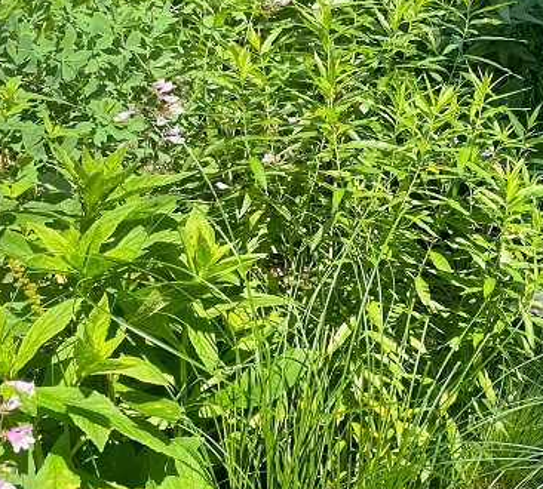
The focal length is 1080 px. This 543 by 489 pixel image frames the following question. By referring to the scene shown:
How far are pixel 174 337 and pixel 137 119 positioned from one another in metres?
0.51

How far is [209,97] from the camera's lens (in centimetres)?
243

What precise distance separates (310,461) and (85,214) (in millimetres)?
587

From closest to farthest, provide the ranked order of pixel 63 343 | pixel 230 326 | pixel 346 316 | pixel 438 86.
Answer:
pixel 63 343 < pixel 230 326 < pixel 346 316 < pixel 438 86

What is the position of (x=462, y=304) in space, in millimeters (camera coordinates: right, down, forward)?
(437, 137, 2457)

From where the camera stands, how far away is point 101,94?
7.33ft

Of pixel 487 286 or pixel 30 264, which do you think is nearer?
pixel 30 264

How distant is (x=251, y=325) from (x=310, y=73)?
69cm

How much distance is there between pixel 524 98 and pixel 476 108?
109cm

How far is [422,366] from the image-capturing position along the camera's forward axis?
8.52 feet

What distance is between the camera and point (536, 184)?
2.48 meters

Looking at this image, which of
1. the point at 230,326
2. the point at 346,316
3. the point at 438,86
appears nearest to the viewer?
the point at 230,326

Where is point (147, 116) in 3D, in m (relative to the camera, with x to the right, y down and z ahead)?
(-0.26, -0.27, 2.26)

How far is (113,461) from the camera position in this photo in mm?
1702

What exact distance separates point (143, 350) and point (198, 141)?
70cm

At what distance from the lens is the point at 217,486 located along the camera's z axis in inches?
77.1

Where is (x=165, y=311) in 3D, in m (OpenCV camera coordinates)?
(-0.18, 0.11, 1.87)

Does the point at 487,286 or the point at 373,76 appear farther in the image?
the point at 373,76

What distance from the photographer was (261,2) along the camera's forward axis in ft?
8.50

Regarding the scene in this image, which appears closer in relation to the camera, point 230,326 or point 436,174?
point 230,326

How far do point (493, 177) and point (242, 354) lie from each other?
0.77 metres

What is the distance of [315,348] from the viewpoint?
208cm

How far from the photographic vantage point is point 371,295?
2.42 metres
